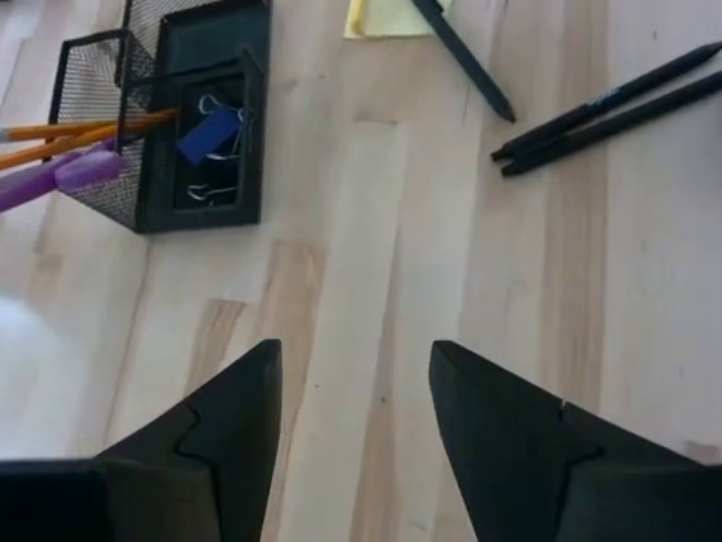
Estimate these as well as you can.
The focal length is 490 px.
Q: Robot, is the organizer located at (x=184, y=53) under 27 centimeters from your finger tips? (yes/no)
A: no
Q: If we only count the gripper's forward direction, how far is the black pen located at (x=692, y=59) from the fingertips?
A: The black pen located at (x=692, y=59): 22.3 centimeters.
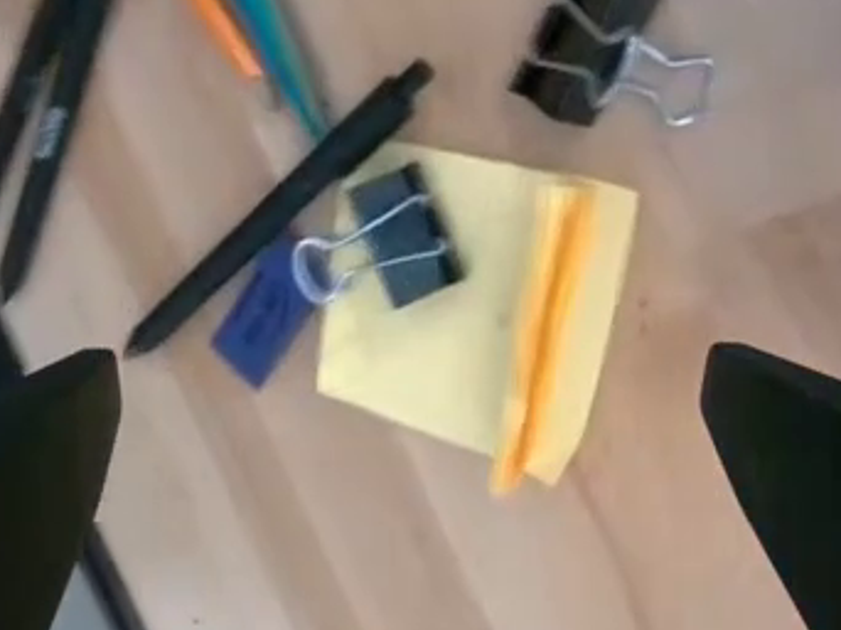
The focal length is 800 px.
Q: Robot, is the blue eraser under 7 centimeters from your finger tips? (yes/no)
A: no
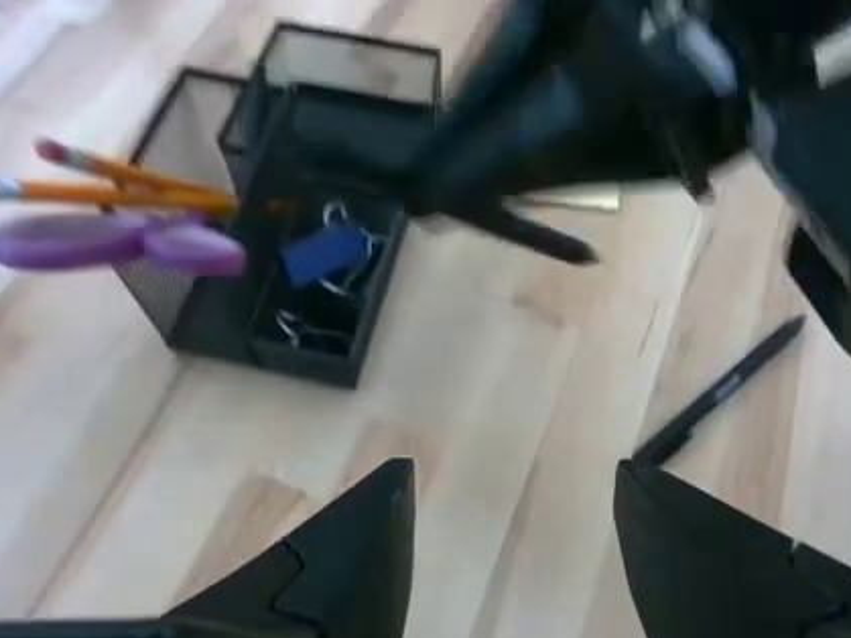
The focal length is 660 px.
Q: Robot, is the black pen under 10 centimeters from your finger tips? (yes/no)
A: no
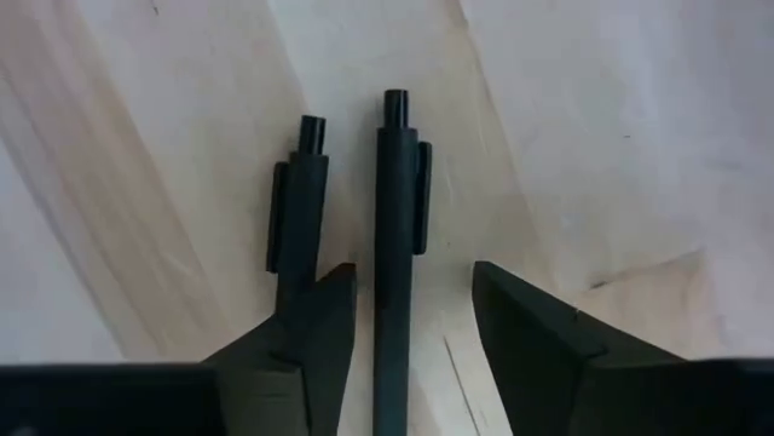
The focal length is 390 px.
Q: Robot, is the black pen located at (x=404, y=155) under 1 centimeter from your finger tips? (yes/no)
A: no
